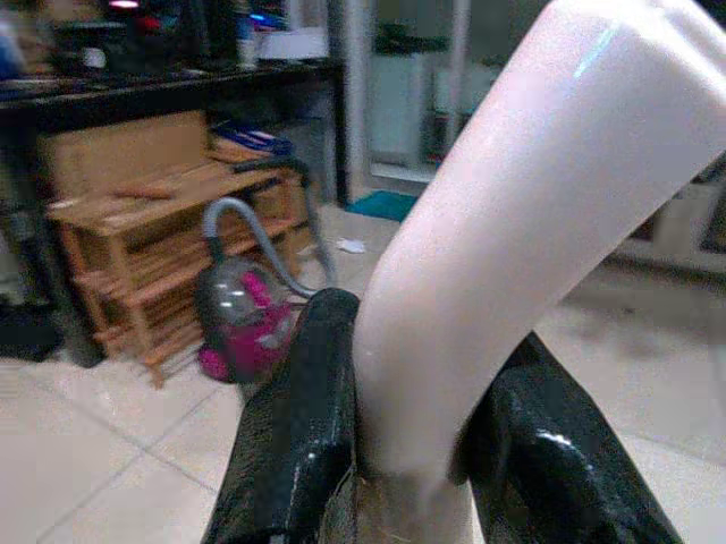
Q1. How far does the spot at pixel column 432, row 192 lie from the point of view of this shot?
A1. 6.3 centimeters

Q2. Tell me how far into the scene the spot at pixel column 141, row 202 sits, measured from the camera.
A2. 102.8 centimeters

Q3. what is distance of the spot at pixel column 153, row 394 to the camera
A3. 109.6 centimeters

